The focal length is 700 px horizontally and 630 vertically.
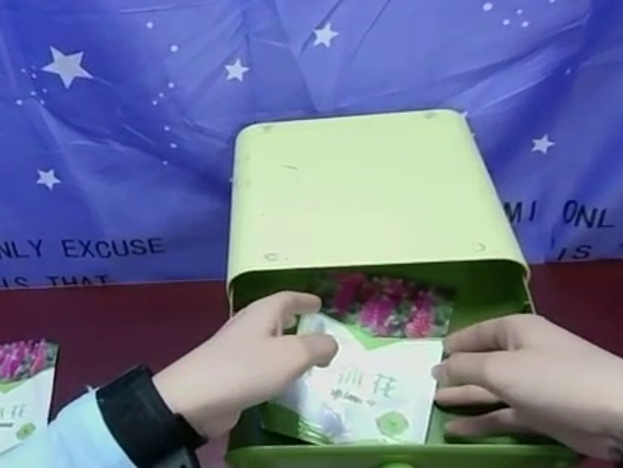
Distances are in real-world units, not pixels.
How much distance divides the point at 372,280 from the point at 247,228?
104mm

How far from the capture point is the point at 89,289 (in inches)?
31.10

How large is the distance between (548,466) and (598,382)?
10.3 centimetres

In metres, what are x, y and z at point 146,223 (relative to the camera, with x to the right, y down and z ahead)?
(-0.174, -0.013, 0.717)

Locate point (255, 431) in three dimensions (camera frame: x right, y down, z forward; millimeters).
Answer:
(-38, 146, 467)

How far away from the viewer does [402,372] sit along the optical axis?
484 mm

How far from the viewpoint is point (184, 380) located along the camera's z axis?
0.351 metres

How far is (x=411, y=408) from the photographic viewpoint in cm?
47.2

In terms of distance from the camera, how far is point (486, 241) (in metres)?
0.490

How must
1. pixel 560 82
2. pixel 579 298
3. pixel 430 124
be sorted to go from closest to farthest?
pixel 430 124, pixel 560 82, pixel 579 298

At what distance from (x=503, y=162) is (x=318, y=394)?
0.368 meters

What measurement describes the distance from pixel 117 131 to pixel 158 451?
1.284ft

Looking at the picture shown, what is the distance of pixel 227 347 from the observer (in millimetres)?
368

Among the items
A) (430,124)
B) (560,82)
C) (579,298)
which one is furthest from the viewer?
(579,298)

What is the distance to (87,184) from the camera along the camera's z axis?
2.253 feet

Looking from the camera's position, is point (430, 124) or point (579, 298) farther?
point (579, 298)

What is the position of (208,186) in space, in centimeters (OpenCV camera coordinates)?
(-10.1, -5.2, 68.1)

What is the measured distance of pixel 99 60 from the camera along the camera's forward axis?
579 mm

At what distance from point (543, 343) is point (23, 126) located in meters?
0.504

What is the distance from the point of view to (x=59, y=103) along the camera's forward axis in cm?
62.0

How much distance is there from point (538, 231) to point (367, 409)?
37.9cm

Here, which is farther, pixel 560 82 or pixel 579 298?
pixel 579 298
